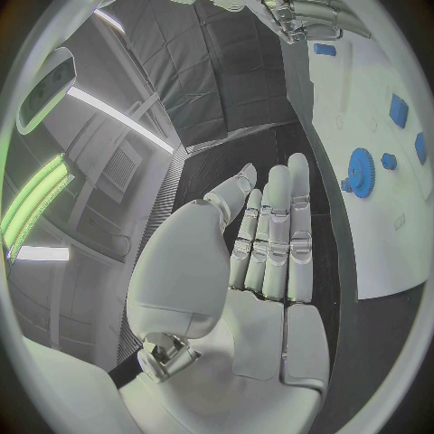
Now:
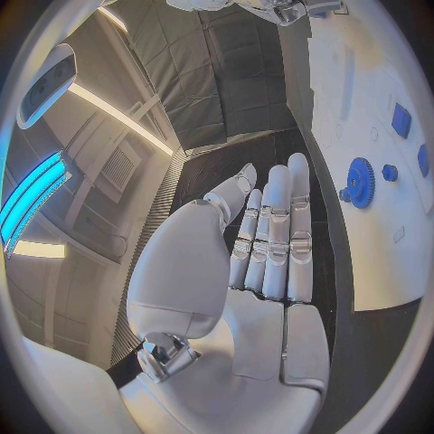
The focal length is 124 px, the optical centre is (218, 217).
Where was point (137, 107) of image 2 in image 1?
[137, 106]
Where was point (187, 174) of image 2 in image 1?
[188, 171]
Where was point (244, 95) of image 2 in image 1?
[244, 89]
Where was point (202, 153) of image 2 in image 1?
[202, 149]
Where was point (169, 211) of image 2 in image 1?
[172, 208]
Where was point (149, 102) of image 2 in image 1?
[148, 101]
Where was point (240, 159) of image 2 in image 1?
[241, 154]
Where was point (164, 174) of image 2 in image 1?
[165, 172]
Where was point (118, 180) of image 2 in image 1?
[120, 180]
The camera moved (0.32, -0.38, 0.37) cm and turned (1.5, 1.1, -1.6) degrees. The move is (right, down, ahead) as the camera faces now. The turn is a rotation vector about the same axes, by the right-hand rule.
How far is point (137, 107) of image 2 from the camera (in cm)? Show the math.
Match in image 1: (137, 106)
Lens distortion: too large to triangulate
Estimated depth: about 147.8 cm
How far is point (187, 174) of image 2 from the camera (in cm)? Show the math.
Match in image 1: (188, 171)
Lens distortion: too large to triangulate
Estimated depth: about 129.7 cm
